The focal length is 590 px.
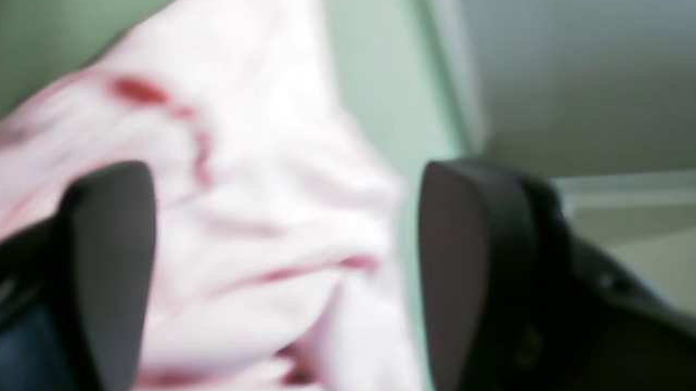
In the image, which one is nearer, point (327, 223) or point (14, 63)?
point (14, 63)

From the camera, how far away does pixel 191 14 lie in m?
0.323

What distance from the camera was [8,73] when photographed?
23.4 centimetres

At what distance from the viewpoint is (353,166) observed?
0.451 meters

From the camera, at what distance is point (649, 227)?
889mm

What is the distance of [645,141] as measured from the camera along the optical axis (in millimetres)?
881

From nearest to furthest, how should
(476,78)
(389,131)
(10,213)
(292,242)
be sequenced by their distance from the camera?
(10,213)
(292,242)
(389,131)
(476,78)

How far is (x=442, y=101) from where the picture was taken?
0.629m

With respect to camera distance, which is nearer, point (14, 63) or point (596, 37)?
point (14, 63)

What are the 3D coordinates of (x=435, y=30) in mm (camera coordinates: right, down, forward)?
(87, -167, 620)

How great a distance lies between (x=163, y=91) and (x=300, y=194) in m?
0.130

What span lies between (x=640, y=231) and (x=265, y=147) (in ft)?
2.329

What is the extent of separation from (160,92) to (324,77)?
6.33 inches

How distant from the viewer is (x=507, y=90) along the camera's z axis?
864mm

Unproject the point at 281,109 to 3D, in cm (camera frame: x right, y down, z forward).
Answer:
(-4.5, -5.6, 38.8)

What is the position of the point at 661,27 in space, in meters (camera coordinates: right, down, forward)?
(0.376, -0.201, 0.753)

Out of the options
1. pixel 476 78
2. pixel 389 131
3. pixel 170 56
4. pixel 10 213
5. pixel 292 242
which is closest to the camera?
pixel 10 213

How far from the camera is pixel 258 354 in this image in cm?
35.1

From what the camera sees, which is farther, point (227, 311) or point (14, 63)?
point (227, 311)

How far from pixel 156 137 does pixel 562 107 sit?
715 mm

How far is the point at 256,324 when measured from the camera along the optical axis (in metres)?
0.349

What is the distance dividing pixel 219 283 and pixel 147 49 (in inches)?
5.32

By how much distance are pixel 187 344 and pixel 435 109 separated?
0.386 m
